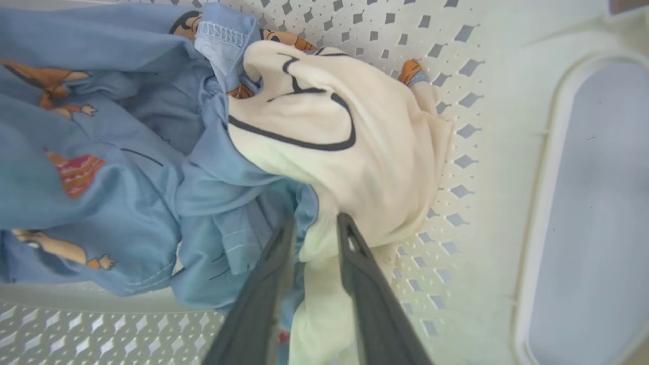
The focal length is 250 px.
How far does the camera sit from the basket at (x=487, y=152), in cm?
9.1
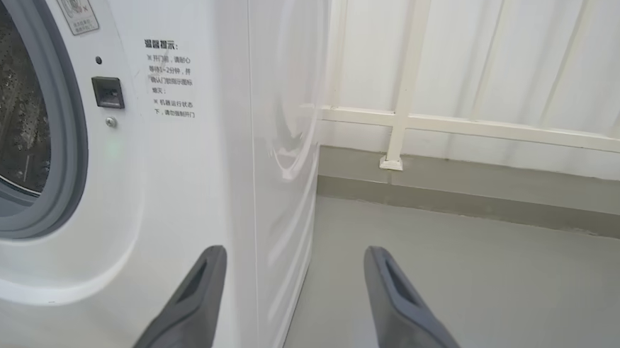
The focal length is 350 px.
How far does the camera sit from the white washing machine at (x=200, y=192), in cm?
24.3
